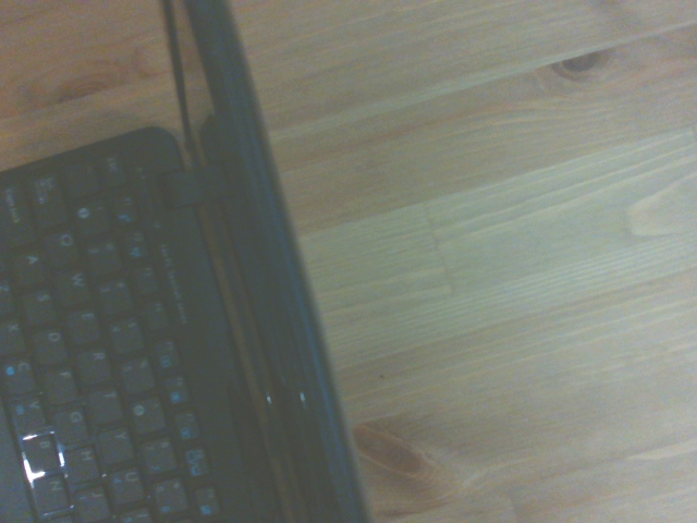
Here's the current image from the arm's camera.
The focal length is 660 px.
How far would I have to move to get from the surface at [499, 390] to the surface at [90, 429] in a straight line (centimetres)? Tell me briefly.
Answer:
About 19.0 centimetres, straight-line.
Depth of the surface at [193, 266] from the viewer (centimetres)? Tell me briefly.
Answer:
30.8 centimetres from the camera.
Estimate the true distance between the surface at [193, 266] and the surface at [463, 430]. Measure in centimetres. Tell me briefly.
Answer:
14.9 centimetres or so.
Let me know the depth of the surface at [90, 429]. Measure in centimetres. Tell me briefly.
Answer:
It's 30.2 centimetres away.
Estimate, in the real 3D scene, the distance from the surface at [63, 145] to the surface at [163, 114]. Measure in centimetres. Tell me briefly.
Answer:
That's roughly 5.1 centimetres.
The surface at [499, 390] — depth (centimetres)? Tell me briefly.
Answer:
Estimated at 31.4 centimetres.
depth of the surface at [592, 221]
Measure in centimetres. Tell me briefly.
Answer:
Close to 31.8 centimetres.
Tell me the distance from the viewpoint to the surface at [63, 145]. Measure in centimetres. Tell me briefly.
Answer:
32.2 centimetres.
